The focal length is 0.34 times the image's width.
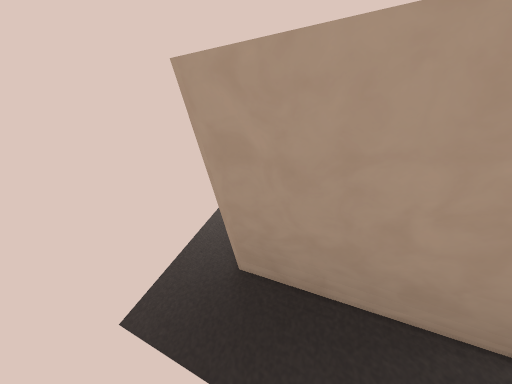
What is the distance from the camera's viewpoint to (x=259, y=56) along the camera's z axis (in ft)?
3.52

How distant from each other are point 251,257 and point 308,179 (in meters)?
1.42

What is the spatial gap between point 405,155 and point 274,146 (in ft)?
2.57

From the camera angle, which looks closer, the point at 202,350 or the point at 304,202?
the point at 304,202

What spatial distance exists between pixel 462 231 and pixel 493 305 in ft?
2.59

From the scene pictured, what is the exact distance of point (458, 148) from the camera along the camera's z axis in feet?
3.14

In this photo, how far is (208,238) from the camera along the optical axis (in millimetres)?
3281

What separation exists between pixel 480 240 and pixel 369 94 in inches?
45.78

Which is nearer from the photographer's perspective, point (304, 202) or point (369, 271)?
point (304, 202)

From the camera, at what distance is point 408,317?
1.85m

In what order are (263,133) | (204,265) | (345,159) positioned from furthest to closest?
(204,265) → (263,133) → (345,159)

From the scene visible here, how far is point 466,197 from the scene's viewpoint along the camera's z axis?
1.07 meters

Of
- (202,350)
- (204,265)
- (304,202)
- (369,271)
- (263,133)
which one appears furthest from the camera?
(204,265)

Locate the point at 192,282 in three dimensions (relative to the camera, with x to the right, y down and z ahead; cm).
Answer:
(-89.2, 127.2, 263.5)

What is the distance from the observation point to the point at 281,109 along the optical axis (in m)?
1.19

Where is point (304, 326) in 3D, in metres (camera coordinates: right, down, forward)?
(0.523, 1.450, 2.021)

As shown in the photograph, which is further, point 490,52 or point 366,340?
point 366,340

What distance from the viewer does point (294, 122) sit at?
3.960 feet

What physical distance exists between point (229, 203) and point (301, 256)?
36.87 inches

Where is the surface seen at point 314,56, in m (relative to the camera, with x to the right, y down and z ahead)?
(0.304, -0.704, 0.974)

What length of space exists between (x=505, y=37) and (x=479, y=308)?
1.85m

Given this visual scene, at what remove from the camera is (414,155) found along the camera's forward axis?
1.05 meters

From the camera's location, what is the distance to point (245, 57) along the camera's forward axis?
1104 millimetres
